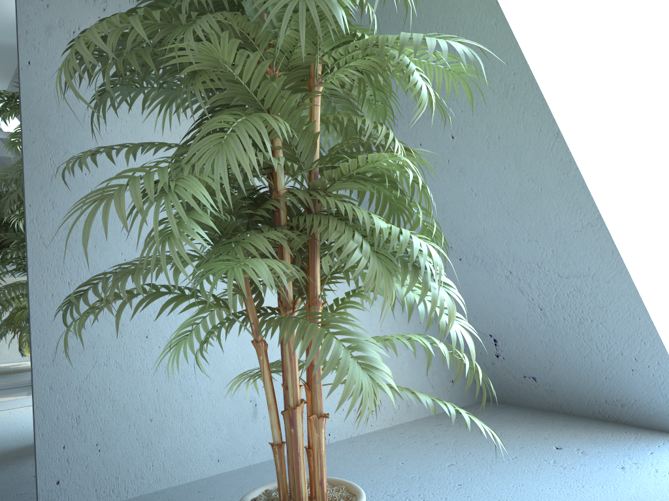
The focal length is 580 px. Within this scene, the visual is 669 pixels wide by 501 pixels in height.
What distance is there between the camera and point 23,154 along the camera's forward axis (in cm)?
195

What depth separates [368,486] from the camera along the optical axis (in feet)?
6.68

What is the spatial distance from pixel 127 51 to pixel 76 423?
1.42 meters

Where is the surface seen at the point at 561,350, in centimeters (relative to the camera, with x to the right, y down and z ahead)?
(99, 44, 254)

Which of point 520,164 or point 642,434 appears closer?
point 520,164

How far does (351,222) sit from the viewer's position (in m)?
1.12

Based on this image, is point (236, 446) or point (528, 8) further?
point (236, 446)

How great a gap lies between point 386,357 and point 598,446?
0.98 meters

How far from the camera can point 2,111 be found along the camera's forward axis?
1934 millimetres

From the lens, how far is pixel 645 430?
248cm

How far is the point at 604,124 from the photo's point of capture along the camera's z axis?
2009 millimetres

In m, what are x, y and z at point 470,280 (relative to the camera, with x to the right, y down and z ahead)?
(0.62, 0.14, 2.62)

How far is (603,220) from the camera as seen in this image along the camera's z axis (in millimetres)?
1964

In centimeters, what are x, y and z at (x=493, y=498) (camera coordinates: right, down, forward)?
(51, 80, 186)

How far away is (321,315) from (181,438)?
1212mm

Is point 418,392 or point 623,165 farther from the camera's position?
point 623,165

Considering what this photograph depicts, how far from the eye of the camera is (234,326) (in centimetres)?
236

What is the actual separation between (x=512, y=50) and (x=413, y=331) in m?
1.55

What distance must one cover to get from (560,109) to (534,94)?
11 cm

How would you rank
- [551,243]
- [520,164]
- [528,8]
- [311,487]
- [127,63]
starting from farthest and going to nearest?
[551,243] > [520,164] > [528,8] > [311,487] > [127,63]

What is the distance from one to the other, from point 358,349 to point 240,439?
1.45m

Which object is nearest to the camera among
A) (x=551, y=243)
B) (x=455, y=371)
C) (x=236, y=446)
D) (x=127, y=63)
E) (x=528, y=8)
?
(x=127, y=63)

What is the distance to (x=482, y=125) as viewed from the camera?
2030 millimetres
